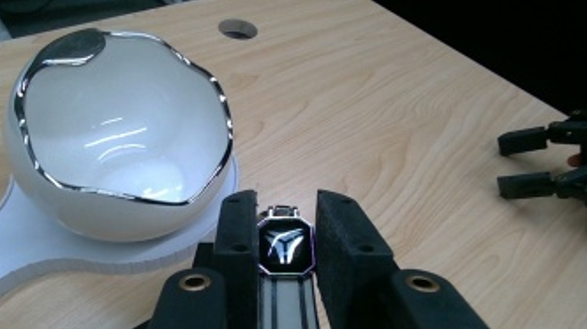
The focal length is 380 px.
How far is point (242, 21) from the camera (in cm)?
49.2
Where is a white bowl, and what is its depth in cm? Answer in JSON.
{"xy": [120, 129], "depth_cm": 27.4}
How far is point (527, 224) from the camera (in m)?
0.341
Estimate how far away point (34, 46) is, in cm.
39.6
